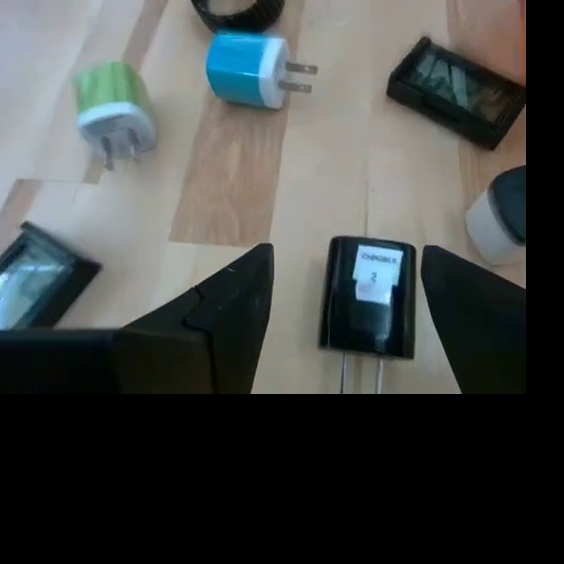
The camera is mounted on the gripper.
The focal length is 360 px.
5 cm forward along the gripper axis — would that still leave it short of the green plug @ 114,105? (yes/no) yes
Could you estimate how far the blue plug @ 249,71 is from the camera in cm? 16.8
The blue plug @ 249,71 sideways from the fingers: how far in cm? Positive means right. -4.2
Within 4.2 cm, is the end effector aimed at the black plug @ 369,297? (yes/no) yes
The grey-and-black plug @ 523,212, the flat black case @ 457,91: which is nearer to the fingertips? grey-and-black plug
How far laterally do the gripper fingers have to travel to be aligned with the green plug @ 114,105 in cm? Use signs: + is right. -10.0
